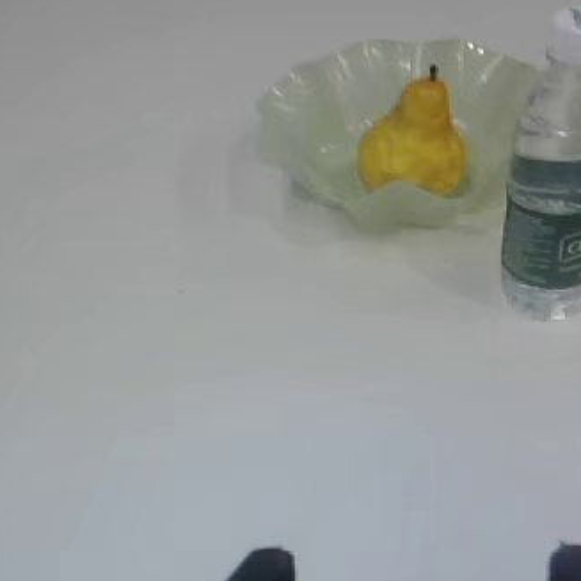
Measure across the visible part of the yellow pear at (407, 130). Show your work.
True size ≈ 5.8 cm
Edge pixels: (370, 130), (455, 130)
Apparent size = 455 − 370 = 85 px
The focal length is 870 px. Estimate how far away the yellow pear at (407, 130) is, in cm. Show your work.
Distance = focal length × true size ÷ apparent size = 870 × 5.8 ÷ 85 = 59.4 cm
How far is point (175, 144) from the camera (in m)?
0.707
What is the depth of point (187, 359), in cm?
53.3
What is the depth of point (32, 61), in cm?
81.7
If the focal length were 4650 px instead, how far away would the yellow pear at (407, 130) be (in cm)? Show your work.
Distance = focal length × true size ÷ apparent size = 4650 × 5.8 ÷ 85 = 317.3 cm
